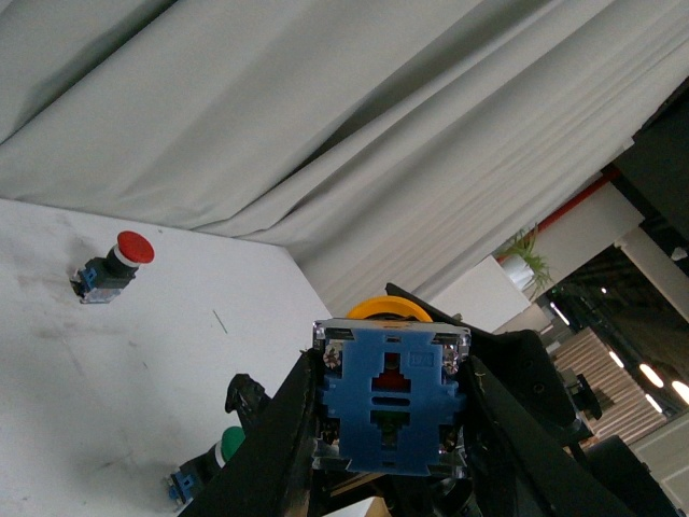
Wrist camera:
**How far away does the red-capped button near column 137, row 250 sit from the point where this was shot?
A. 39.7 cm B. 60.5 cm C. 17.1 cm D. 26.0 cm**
A

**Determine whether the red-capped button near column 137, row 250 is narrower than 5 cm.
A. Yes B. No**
A

